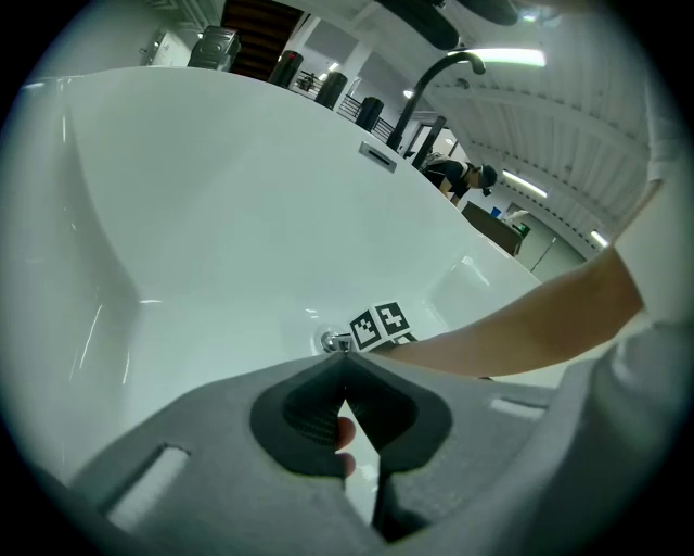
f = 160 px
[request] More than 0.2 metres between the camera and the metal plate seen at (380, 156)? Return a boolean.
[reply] True
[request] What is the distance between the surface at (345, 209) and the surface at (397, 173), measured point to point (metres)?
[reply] 0.167 metres.
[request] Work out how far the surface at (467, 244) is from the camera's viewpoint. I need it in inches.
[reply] 27.4 inches.
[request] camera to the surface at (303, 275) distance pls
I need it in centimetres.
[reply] 40.9 centimetres.
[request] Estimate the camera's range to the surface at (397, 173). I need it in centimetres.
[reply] 36.4 centimetres.
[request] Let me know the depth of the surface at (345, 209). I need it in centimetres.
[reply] 36.1 centimetres.
